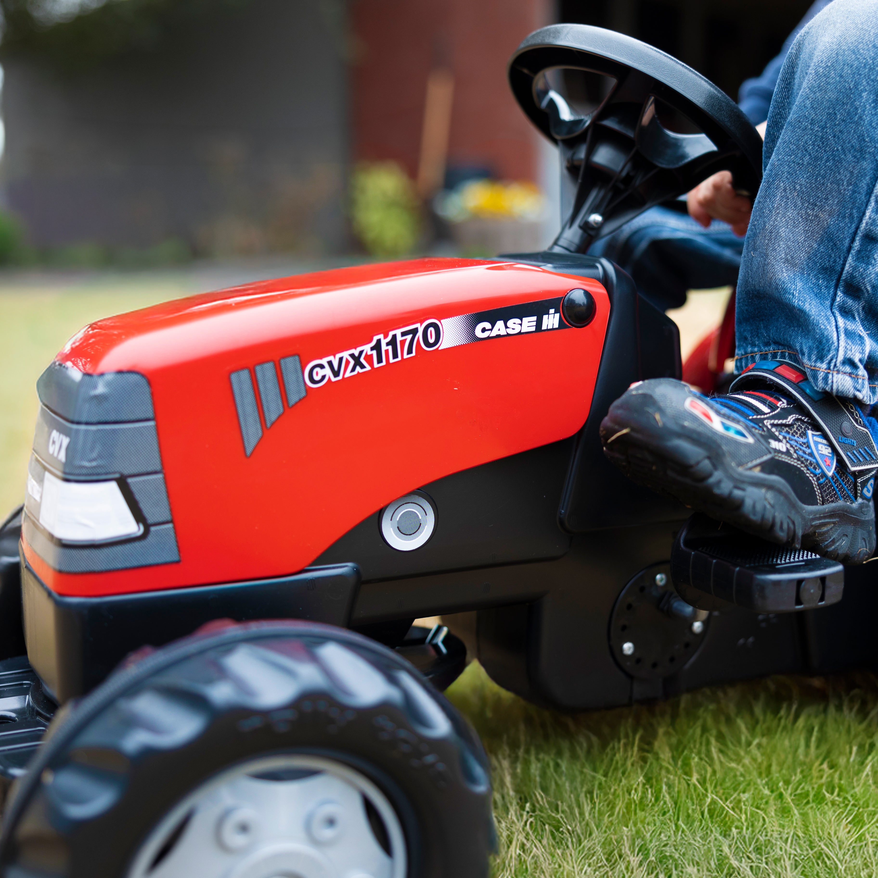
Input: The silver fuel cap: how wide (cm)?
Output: 3.8 centimeters.
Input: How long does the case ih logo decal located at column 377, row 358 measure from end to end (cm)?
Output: 21.0 centimeters.
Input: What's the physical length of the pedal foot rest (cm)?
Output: 11.2 centimeters.
